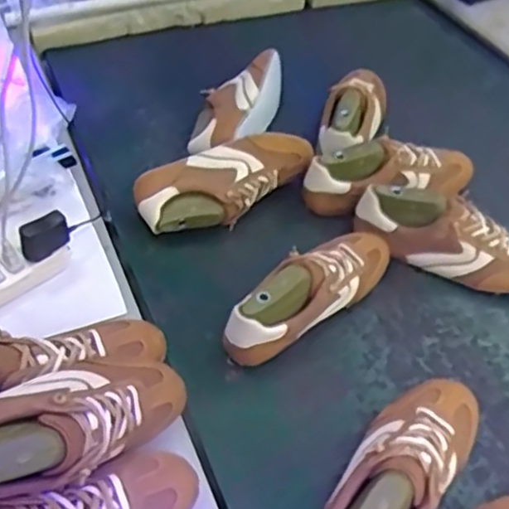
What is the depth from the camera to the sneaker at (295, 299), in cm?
78.3
